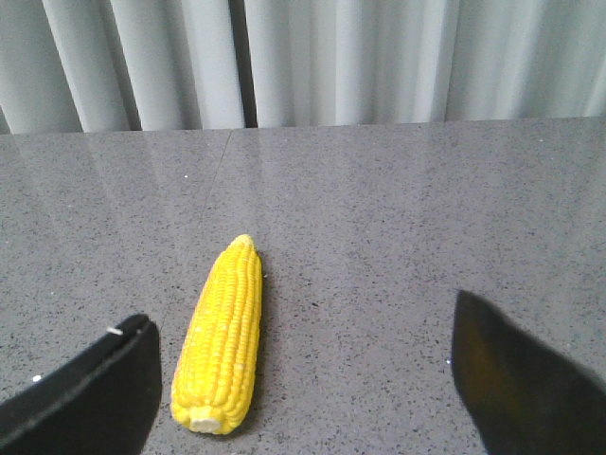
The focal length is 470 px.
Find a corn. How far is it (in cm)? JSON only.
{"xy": [211, 392], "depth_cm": 27.6}
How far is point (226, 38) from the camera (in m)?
0.622
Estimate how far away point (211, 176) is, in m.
0.572
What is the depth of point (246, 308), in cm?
33.5
